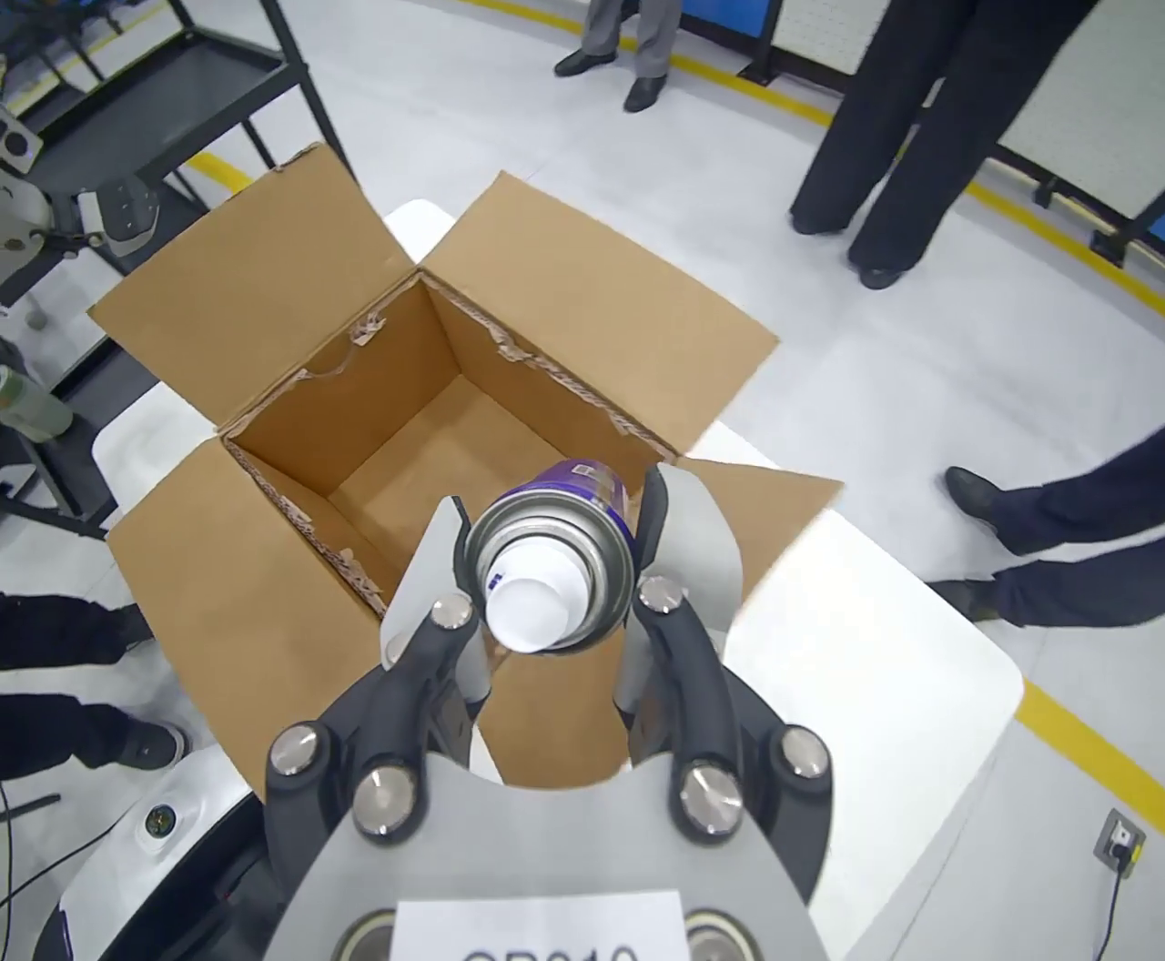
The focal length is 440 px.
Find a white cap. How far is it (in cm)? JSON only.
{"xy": [540, 581], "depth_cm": 8.5}
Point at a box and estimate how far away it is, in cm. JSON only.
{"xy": [366, 385], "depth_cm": 42.3}
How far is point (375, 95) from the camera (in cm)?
165.3
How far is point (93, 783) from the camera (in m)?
0.866
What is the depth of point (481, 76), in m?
1.690
